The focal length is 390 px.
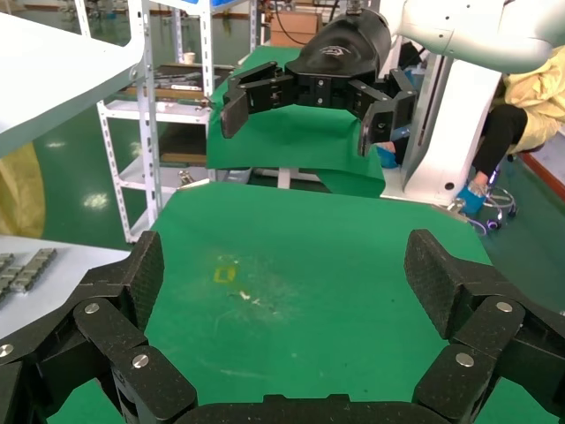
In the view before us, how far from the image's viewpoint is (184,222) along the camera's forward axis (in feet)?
2.37

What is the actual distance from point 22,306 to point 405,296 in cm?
65.4

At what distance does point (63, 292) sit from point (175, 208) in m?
0.26

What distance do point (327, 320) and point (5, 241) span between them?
70.1cm

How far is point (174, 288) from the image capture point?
575 mm

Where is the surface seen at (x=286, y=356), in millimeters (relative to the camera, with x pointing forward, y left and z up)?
(502, -4, -189)

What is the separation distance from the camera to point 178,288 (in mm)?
576

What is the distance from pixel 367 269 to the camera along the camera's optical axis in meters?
0.67

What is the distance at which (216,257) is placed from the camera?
2.126ft

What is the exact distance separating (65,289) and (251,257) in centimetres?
35.7

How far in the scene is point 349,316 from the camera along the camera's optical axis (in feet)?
1.88

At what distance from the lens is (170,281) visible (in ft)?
1.94

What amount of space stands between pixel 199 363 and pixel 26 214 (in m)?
0.60

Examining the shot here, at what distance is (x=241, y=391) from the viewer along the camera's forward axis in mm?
448

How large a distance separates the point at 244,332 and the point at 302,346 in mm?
81

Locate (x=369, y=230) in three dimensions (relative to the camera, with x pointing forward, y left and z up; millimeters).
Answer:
(757, -166, -37)

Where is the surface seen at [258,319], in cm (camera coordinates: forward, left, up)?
(55.0, 3.6, -15.5)

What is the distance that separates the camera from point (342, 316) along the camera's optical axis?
0.57m
